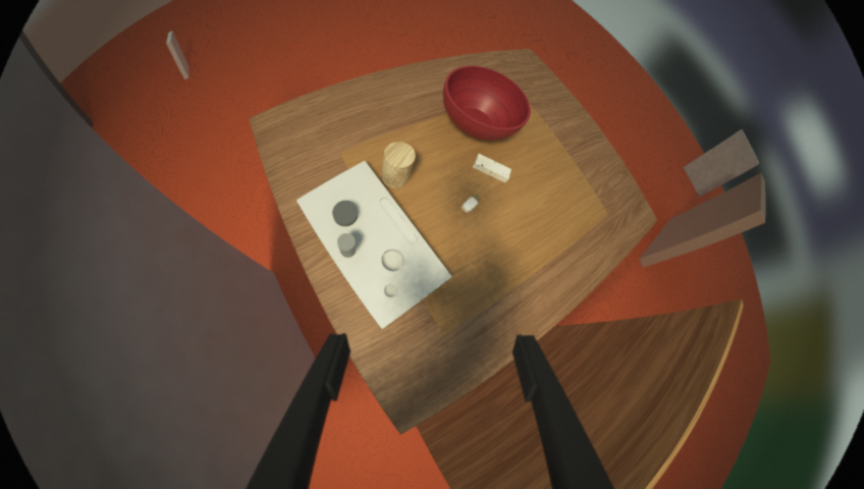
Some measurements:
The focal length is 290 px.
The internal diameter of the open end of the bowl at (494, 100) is 14.4 centimeters.
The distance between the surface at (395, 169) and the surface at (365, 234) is 9.6 centimeters.
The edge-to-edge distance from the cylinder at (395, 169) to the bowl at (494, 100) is 9.6 centimeters.
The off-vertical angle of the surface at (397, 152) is 90°.
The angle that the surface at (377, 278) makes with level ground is 0°.
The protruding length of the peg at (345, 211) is 1.0 centimeters.
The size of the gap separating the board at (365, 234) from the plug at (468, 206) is 8.5 centimeters.
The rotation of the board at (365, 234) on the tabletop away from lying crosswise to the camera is 52°.
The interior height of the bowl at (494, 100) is 7.2 centimeters.
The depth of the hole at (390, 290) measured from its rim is 0.7 centimeters.
